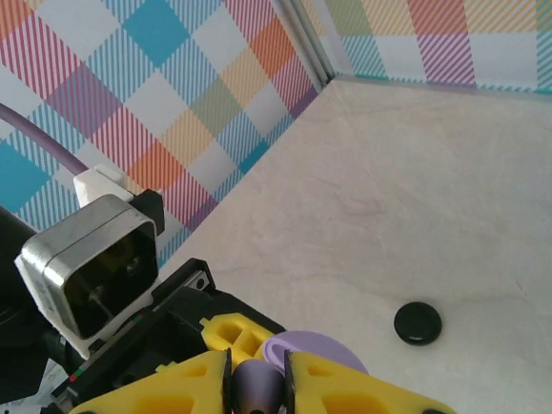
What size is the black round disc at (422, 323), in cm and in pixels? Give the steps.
Actual size ≈ 4.8 cm
Opposite edges: (394, 323), (441, 323)
Size in the image = 441 - 394 = 47 px
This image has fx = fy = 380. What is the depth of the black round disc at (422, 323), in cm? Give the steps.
Distance = focal length * actual size / size in the image = 380 * 4.8 / 47 = 38.8 cm
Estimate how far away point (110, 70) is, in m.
0.62
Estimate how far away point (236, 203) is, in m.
0.73
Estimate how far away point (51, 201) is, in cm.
64.6
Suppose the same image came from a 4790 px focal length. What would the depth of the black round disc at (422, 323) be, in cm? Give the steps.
Distance = focal length * actual size / size in the image = 4790 * 4.8 / 47 = 489.2 cm
